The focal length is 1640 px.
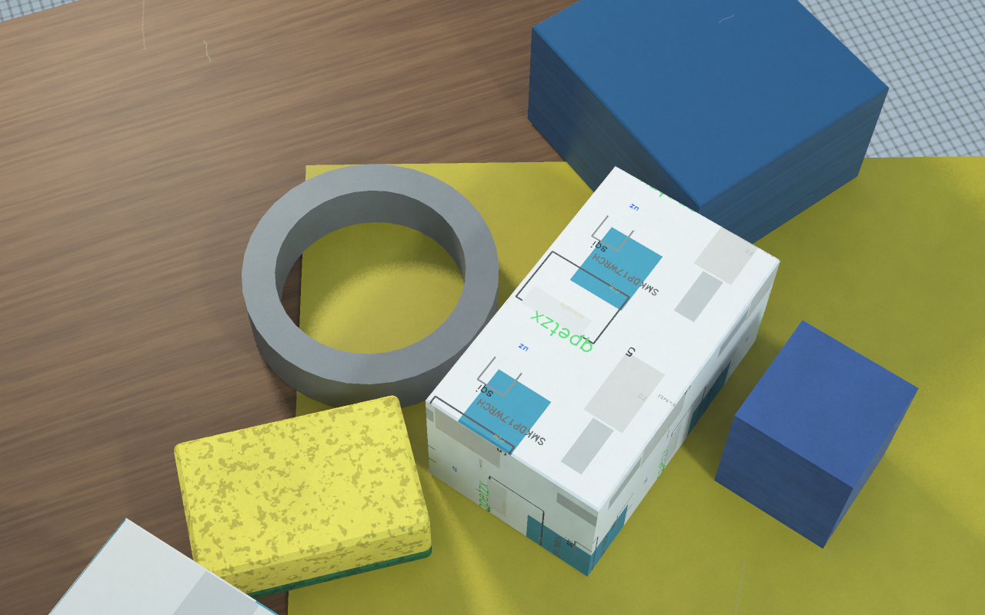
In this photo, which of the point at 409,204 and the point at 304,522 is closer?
the point at 304,522

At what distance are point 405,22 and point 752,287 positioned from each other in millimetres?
233

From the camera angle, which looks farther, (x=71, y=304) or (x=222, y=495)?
(x=71, y=304)

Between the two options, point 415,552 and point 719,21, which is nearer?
point 415,552

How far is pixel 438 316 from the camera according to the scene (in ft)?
2.193

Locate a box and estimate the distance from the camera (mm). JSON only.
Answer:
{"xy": [706, 103], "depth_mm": 644}

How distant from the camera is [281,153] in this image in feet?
2.328

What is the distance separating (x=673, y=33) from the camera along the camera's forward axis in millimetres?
661

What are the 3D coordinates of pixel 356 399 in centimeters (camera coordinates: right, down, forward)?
(-5.3, 3.6, 63.8)

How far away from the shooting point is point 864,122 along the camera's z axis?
66.1cm

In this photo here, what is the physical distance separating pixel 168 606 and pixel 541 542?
0.152m

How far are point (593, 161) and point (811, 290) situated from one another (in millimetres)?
105

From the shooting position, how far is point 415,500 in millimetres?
594

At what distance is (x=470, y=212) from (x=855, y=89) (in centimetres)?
16.1

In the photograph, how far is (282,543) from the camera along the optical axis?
1.919 feet

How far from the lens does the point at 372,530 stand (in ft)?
1.928

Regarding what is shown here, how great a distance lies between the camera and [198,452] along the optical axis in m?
0.602

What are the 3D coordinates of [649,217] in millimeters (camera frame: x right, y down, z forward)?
(59, -34, 617)
